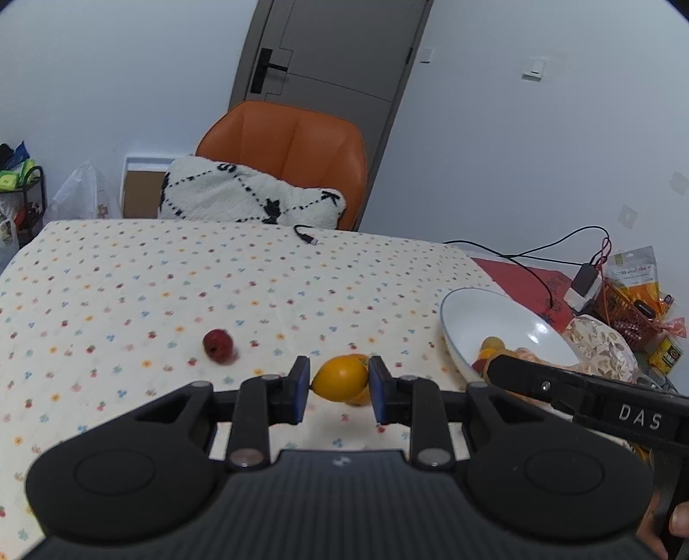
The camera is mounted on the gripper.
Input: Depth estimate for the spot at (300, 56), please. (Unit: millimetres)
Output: 1280 mm.
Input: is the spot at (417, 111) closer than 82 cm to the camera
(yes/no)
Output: No.
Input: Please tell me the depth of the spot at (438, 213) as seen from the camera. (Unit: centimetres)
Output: 136.7 cm.
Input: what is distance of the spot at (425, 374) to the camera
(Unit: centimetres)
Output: 29.1 cm.
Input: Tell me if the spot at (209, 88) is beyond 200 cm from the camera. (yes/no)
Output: No.
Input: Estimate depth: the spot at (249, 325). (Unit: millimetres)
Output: 282 mm.
